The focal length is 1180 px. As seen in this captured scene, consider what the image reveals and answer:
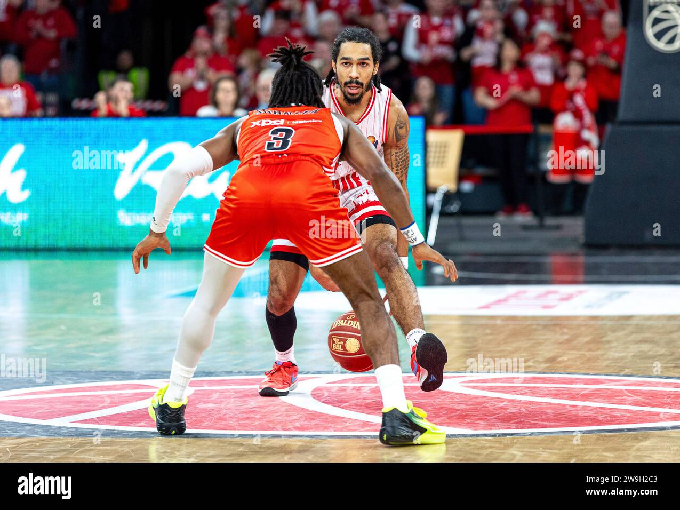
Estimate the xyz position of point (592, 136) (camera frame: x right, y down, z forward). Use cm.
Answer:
(379, -177, 1774)

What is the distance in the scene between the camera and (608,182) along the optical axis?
48.0 feet

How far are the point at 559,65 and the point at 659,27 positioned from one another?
155 inches

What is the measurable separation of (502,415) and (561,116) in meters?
12.3

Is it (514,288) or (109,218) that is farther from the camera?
(109,218)

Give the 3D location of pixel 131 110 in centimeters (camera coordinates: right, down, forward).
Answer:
(-277, -191, 1567)

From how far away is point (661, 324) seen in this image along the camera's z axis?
9.38 meters

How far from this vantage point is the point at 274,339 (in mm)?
6991

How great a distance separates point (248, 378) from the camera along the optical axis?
7.32m

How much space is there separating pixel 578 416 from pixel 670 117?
9331 mm

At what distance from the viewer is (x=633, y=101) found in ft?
47.8

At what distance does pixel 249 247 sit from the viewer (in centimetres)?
553

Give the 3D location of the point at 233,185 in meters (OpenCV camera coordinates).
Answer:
(-0.50, -0.33, 5.56)

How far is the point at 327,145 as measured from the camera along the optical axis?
5.65 metres

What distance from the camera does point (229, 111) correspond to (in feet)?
48.9

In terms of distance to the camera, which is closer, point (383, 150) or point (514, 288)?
point (383, 150)

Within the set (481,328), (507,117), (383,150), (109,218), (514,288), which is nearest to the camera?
(383,150)

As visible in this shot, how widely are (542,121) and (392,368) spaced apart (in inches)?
554

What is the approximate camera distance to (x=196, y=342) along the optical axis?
5663mm

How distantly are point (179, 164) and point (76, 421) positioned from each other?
1.46 m

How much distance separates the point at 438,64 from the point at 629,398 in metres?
12.8
